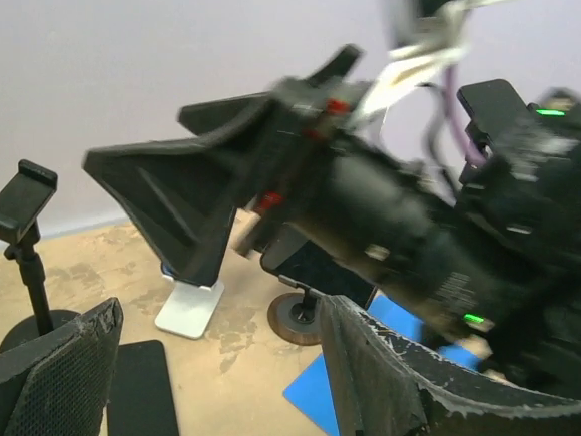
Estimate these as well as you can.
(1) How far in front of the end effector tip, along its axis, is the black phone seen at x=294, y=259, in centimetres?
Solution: 27.1 centimetres ahead.
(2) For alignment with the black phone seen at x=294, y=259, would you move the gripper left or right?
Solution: From what I can see, right.
